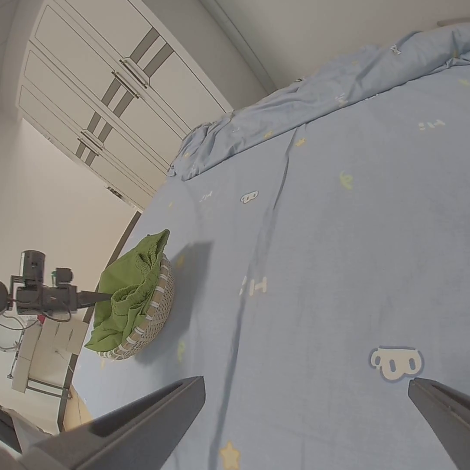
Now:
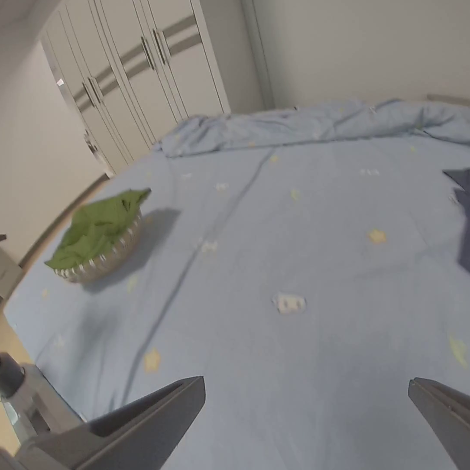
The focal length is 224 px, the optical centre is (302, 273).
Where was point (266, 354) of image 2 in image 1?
[382, 447]
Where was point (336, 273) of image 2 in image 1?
[454, 297]
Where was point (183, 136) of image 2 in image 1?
[192, 153]
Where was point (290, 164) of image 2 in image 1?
[323, 143]
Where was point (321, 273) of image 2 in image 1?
[432, 303]
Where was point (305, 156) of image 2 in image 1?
[338, 128]
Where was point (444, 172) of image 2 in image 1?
out of view
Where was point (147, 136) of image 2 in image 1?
[160, 164]
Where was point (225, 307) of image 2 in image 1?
[305, 380]
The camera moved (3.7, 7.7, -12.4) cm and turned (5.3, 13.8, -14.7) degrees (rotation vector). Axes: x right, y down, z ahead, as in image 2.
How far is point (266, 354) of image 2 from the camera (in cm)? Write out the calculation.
Same point in image 1: (382, 447)
Lens distortion: too large to triangulate
Estimated depth ≈ 28.3 cm
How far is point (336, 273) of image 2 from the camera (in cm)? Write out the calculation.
Same point in image 1: (454, 297)
Lens distortion: too large to triangulate
Estimated depth ≈ 35.2 cm
